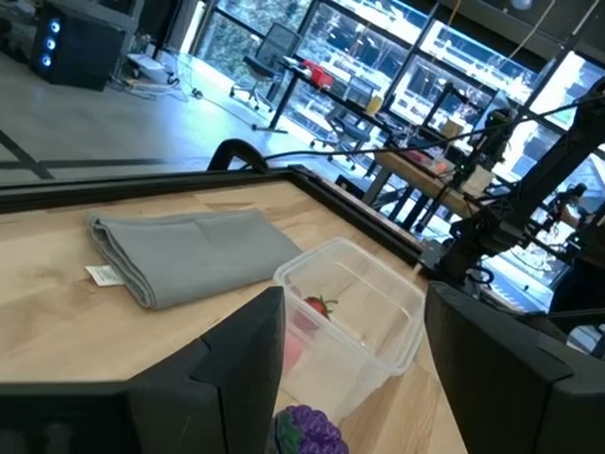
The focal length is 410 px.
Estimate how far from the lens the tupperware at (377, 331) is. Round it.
I'd estimate 46 centimetres.
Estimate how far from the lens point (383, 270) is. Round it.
I'd estimate 43 centimetres.
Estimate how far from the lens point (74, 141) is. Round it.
I'd estimate 232 centimetres.
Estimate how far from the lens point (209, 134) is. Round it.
I'd estimate 358 centimetres.
